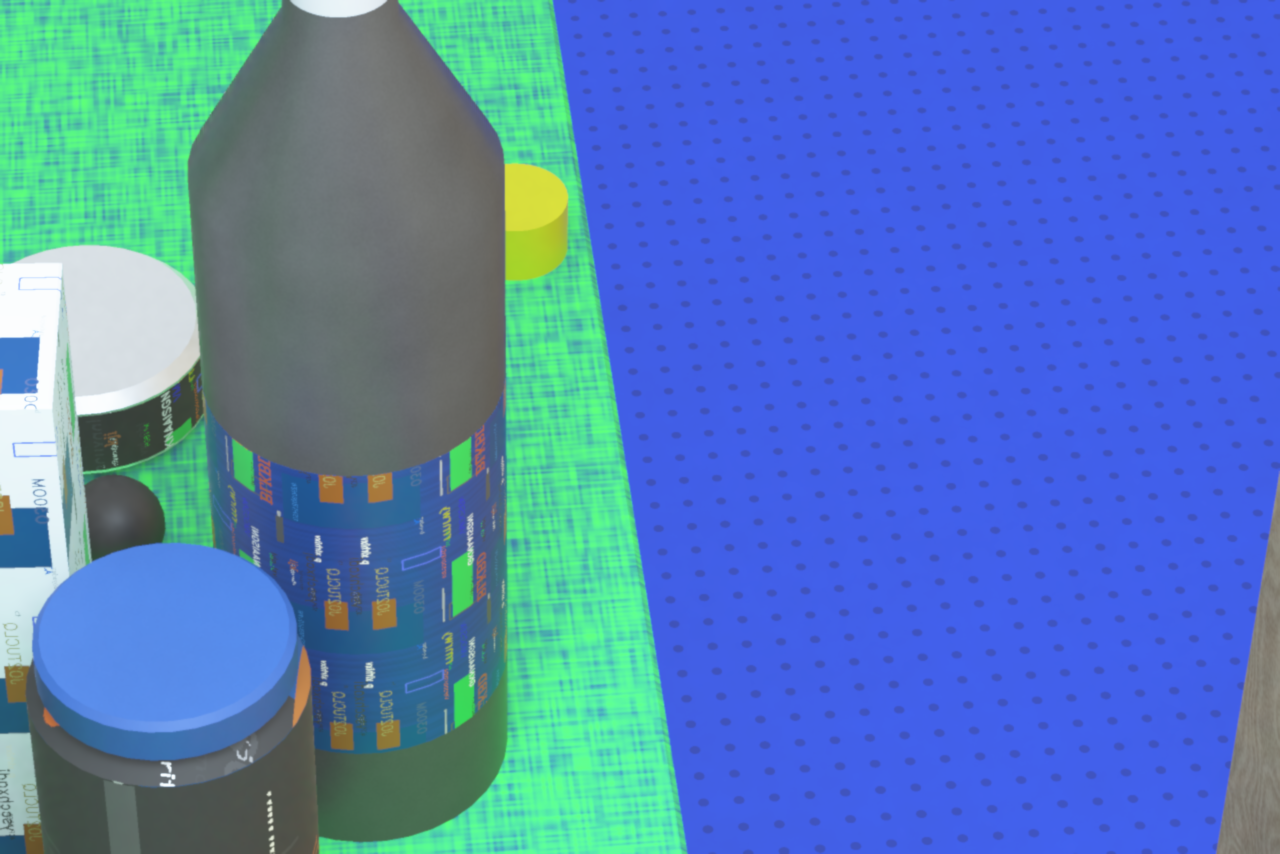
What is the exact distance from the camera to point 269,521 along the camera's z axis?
121.7 cm

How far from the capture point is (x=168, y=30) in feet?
5.240

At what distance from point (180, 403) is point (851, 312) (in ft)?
4.993

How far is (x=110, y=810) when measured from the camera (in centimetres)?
115.0

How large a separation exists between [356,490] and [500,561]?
7.9 cm

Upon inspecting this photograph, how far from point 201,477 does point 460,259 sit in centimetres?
28.4

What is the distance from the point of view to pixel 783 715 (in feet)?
8.623

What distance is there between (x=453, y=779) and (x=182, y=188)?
1.053ft

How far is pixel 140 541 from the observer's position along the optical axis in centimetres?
136.6

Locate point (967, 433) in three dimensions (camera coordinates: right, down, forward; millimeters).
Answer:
(218, 4, 2819)

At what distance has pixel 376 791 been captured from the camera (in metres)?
1.287

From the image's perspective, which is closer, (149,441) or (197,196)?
(197,196)

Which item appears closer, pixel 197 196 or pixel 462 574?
pixel 197 196

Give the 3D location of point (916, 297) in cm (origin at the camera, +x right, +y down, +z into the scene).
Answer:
(19.0, -8.9, 291.9)

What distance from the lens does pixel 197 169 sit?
3.823 feet

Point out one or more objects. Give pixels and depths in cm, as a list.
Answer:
- jar [172,709]: 113.4 cm

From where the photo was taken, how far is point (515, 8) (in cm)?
161.1

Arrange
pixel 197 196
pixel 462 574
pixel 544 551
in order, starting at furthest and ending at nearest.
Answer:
pixel 544 551 > pixel 462 574 > pixel 197 196
